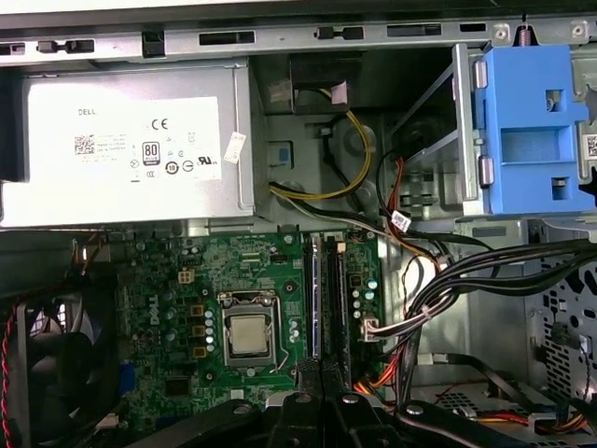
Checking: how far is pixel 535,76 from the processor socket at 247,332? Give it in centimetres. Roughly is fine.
27

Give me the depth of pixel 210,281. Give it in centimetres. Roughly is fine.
33

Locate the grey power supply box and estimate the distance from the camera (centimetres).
131,148, 19 centimeters

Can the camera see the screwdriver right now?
No

